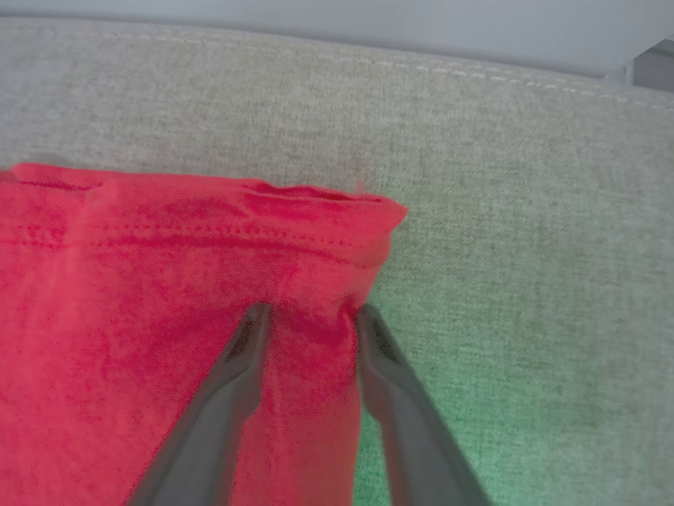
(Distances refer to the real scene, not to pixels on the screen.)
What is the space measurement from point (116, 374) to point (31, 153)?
93 millimetres

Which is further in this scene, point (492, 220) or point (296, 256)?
point (492, 220)

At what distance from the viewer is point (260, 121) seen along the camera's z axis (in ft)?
0.433

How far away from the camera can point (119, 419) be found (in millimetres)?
97

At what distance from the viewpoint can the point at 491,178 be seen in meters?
0.133

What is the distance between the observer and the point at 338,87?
5.38 inches

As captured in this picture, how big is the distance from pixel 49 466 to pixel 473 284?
144 mm

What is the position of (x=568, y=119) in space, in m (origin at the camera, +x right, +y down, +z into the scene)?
(0.089, -0.052, 0.142)

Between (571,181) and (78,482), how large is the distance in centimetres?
19.0

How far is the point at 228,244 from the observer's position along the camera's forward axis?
0.355ft

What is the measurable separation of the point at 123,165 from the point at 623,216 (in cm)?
18.6

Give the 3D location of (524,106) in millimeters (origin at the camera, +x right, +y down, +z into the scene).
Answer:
(72, -57, 141)

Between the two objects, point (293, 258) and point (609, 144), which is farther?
point (609, 144)

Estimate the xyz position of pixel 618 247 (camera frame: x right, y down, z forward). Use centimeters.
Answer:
(10.0, -0.2, 13.2)

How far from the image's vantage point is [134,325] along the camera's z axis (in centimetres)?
10.2

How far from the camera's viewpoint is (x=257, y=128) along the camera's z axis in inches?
5.17

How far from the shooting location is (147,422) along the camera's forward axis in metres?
0.097

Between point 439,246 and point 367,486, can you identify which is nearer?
point 367,486

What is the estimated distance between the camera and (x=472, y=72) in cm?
14.1

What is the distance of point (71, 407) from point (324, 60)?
0.150 meters

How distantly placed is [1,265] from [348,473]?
127mm
